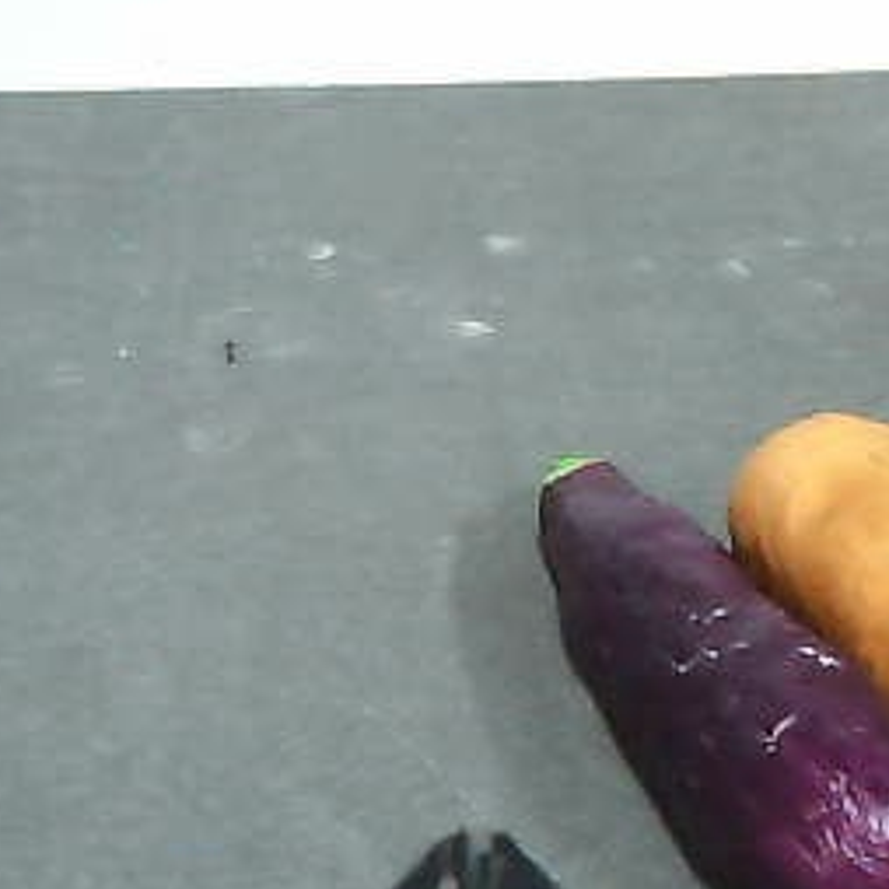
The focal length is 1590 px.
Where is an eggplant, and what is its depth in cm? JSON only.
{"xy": [792, 792], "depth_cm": 26.8}
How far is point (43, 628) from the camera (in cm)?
36.9
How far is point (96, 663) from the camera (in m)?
0.358
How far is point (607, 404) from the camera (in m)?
0.467
